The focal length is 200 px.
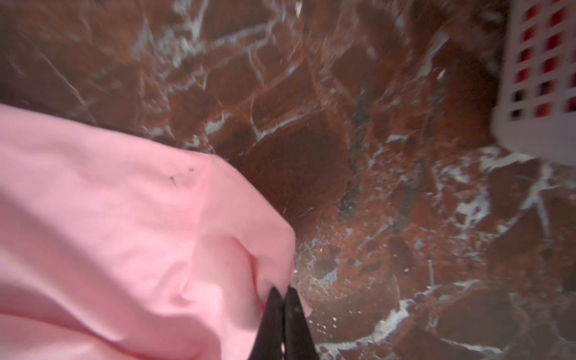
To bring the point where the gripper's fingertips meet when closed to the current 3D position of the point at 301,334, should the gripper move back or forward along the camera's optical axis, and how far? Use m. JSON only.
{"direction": "back", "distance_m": 0.028}

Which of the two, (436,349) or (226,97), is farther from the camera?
(436,349)

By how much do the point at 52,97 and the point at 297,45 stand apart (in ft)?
0.477

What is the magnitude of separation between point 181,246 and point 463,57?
0.218m

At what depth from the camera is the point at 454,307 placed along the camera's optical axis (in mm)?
157

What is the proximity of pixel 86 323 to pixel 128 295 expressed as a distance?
28 mm

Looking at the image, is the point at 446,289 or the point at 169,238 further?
the point at 446,289

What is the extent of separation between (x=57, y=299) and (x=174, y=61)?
151mm

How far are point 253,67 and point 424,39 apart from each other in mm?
112

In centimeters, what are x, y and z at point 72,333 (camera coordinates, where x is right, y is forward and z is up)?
(-12.9, 12.5, -8.8)

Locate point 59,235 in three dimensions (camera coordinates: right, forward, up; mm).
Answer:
(-132, 120, -30)

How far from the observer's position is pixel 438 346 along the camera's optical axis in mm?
159

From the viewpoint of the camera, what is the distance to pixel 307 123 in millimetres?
131

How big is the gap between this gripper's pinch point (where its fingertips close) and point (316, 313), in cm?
7.0

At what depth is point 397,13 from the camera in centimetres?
12.8

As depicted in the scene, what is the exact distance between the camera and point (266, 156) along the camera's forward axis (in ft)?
0.430

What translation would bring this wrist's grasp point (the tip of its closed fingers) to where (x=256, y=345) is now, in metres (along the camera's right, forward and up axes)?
(-0.006, -0.031, 0.003)

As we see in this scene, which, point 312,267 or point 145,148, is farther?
point 312,267

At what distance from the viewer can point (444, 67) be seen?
135 mm

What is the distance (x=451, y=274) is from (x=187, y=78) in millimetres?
225

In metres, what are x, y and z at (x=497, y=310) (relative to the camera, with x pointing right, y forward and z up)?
(0.173, 0.161, -0.096)

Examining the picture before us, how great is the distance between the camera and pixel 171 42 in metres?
0.119

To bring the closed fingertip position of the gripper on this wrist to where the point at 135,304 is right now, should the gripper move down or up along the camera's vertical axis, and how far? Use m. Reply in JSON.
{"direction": "down", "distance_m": 0.023}

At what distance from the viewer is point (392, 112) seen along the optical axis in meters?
0.135

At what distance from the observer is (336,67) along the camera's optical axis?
0.422 feet
